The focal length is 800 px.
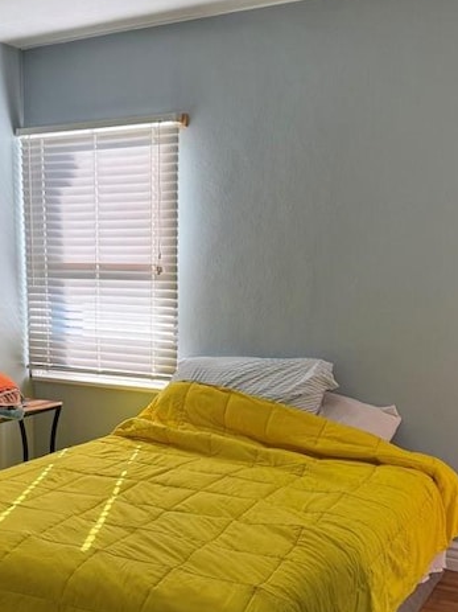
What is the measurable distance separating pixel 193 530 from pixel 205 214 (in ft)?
6.72

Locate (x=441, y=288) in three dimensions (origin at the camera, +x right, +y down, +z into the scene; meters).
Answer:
(0.91, -0.07, 3.53)

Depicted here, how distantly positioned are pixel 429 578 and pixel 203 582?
1.53m

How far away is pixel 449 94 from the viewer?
11.6ft

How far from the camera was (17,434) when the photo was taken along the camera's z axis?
4499mm

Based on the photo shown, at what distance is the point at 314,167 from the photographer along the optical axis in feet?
12.5

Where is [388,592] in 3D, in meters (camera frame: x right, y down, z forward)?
(0.49, 0.88, 2.41)

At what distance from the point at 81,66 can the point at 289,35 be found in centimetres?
120

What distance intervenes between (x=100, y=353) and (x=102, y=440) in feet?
3.23

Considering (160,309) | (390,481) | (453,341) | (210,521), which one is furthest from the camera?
(160,309)

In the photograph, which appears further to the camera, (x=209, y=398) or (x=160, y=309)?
(x=160, y=309)

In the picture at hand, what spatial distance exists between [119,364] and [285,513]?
78.8 inches

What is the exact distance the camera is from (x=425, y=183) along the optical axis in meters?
3.57

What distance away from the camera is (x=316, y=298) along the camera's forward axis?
149 inches

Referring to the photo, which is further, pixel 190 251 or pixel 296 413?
pixel 190 251

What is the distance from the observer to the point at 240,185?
398cm

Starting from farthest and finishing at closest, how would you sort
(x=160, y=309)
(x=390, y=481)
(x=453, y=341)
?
(x=160, y=309)
(x=453, y=341)
(x=390, y=481)

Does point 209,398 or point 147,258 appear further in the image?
point 147,258

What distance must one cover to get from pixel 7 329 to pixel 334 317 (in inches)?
75.0

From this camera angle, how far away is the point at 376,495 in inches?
109

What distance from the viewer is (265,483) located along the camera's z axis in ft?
9.53

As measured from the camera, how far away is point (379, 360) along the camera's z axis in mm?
3650

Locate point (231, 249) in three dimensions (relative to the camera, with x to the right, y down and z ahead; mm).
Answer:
(10, -274, 4002)
